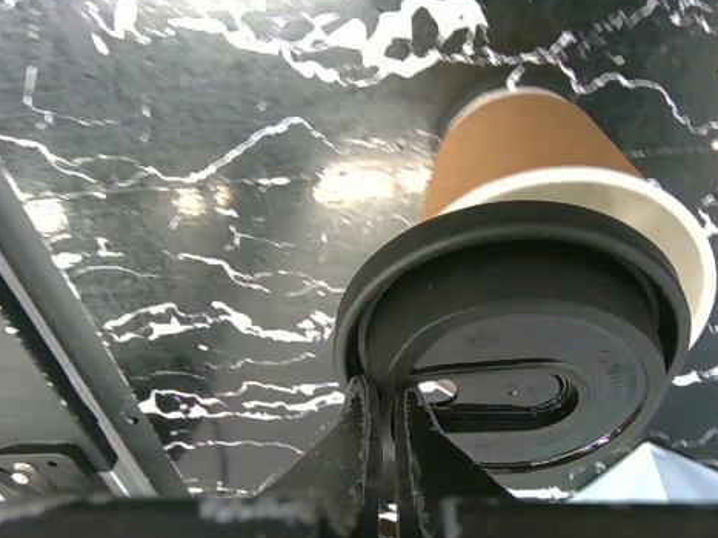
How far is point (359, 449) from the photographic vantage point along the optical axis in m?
0.095

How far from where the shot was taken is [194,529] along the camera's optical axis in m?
0.033

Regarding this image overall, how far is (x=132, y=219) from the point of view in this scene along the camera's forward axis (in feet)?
0.902

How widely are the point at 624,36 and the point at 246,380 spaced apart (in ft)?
0.799

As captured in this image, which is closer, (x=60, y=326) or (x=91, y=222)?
(x=91, y=222)

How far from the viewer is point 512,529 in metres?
0.037

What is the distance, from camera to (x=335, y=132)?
241 mm

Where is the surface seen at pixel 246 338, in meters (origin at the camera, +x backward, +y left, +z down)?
(-0.313, 0.057, 0.036)

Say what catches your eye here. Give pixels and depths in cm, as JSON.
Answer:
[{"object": "cup", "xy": [514, 146], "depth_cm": 16.0}, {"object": "lid", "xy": [514, 348], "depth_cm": 12.9}]

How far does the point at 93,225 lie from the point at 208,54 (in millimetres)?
101

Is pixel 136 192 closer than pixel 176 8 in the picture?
No

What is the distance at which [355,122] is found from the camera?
237 millimetres

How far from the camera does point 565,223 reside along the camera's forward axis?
11.9cm

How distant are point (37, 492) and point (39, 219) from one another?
0.216 m

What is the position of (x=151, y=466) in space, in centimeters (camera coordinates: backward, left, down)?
(-39.8, 13.7, 13.1)

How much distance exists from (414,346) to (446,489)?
51 millimetres

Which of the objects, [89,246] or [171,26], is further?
[89,246]

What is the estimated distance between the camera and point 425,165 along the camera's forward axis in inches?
9.65
